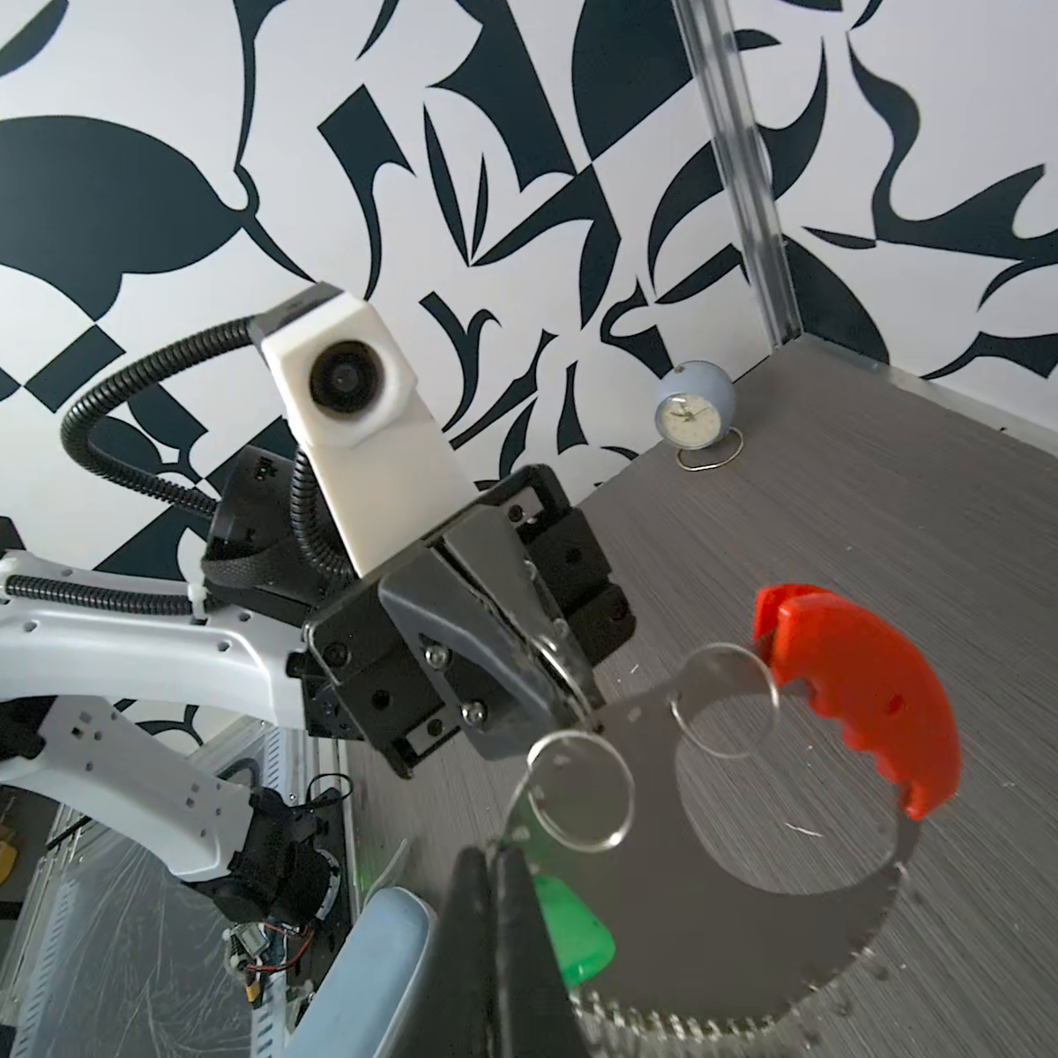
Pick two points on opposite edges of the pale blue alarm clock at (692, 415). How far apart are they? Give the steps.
True span: about 8.4 cm
Edge pixels: (655, 421), (735, 409)
Apparent span = sqrt((735 - 655)^2 + (421 - 409)^2) = 81 px
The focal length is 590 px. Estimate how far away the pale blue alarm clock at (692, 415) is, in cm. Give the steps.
Depth = focal length * true span / apparent span = 590 * 8.4 / 81 = 61.2 cm
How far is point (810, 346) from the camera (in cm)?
70.7
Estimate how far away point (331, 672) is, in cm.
18.3
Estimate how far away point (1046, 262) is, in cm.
44.1
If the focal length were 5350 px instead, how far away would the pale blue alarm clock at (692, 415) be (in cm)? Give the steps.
Depth = focal length * true span / apparent span = 5350 * 8.4 / 81 = 554.8 cm
